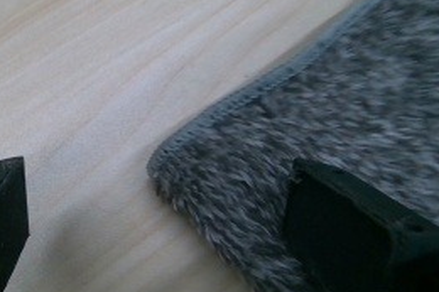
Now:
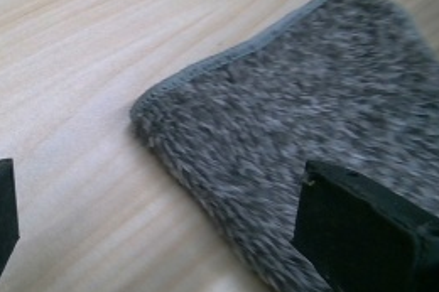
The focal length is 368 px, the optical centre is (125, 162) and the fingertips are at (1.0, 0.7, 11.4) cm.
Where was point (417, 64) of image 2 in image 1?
out of view
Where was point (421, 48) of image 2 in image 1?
out of view
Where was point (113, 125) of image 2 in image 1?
[136, 128]
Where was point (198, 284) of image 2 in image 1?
out of view
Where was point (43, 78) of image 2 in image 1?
[61, 78]
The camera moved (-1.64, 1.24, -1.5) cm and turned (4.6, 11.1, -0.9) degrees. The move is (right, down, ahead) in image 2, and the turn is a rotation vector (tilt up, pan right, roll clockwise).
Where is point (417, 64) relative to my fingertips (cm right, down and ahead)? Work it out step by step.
In image 1: out of view, so can't triangulate
Depth ≈ 16.7 cm
Right of the camera ≈ 13.5 cm
Down from the camera ≈ -4.5 cm
From the fingertips = (right, down, depth) − fingertips = (13.5, -4.5, 16.7) − (1.0, 0.7, 11.4) = (12.5, -5.2, 5.3) cm
Would closing now pinch that exact spot? no
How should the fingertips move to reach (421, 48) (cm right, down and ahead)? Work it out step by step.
In image 1: out of view, so can't triangulate
Depth ≈ 17.0 cm
Right of the camera ≈ 13.9 cm
Down from the camera ≈ -5.4 cm
From the fingertips = (right, down, depth) − fingertips = (13.9, -5.4, 17.0) − (1.0, 0.7, 11.4) = (12.9, -6.1, 5.6) cm
Would closing now pinch that exact spot? no
